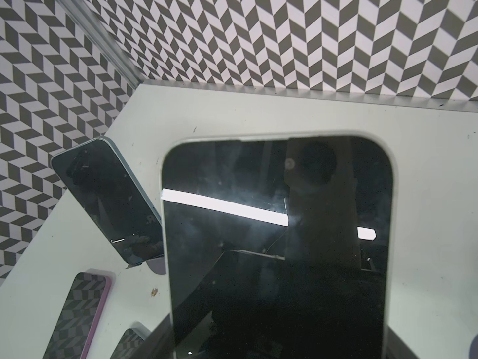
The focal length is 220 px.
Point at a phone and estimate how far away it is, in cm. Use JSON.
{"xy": [92, 168], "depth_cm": 23.3}
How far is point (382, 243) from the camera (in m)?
0.060
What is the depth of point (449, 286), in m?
0.242
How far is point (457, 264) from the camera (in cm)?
24.8
